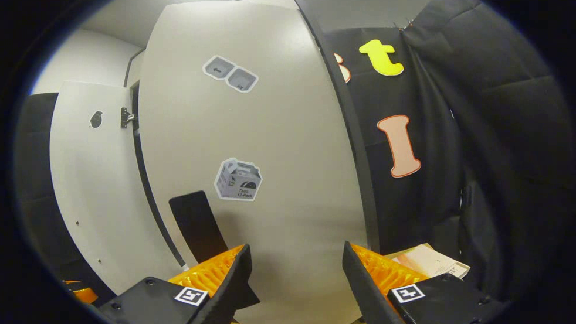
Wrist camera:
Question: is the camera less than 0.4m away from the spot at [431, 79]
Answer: Nope.

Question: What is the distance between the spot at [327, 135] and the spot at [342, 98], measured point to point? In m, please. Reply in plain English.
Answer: The segment joining the spot at [327, 135] and the spot at [342, 98] has a length of 0.063m.

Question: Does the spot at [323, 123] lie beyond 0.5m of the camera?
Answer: Nope.

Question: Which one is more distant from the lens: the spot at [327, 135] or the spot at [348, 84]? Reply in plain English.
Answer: Between the spot at [348, 84] and the spot at [327, 135], the one that lies farther from the camera is the spot at [348, 84].

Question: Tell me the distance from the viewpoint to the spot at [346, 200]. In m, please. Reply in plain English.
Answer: Looking through the camera, the spot at [346, 200] is about 0.238m away.

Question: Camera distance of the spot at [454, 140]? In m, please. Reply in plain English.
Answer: The camera is separated from the spot at [454, 140] by 0.627m.

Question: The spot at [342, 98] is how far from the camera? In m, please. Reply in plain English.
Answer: In camera coordinates, the spot at [342, 98] has a depth of 0.234m.

